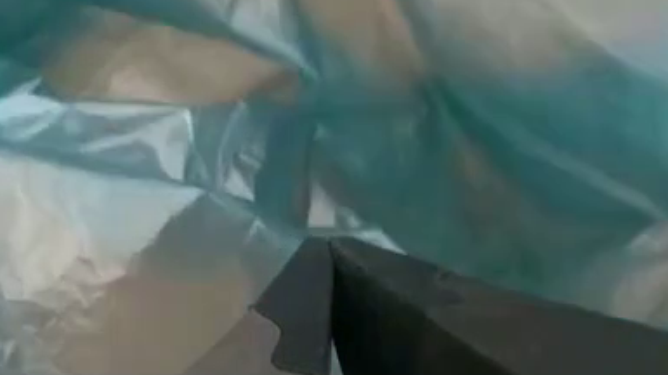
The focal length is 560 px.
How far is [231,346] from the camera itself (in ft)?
0.213

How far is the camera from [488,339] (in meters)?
0.055

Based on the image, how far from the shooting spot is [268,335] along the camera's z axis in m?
0.068

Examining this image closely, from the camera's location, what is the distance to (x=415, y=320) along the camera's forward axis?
6.9 cm

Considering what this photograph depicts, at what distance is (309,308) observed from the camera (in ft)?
0.250

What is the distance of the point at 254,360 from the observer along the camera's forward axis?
61 mm

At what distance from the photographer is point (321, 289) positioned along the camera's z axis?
82mm
